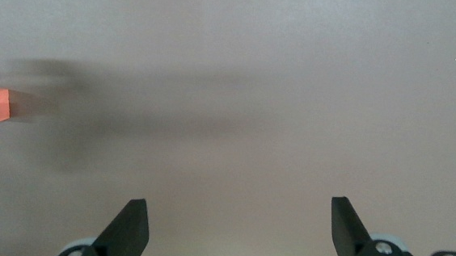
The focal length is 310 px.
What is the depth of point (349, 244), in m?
0.119
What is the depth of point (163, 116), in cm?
65.6
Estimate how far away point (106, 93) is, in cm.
65.0
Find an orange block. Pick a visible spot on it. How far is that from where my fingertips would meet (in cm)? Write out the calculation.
Where the fingertips would meet: pixel (240, 202), depth ≈ 16.4 cm
Orange block: pixel (6, 104), depth ≈ 65.2 cm
Ahead = object depth - fingertip depth = 65.2 - 16.4 = 48.8 cm
Right of the fingertips ≈ -52.3 cm
Down from the fingertips ≈ -2.6 cm
Distance = √(ahead² + right² + down²) = √(48.8² + (-52.3)² + (-2.6)²) = 71.6 cm
